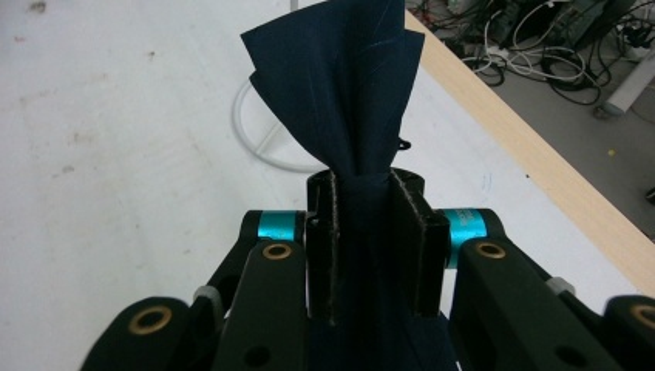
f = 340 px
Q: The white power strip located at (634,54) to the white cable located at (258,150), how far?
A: 180.3 centimeters.
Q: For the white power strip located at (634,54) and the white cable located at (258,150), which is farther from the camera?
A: The white power strip.
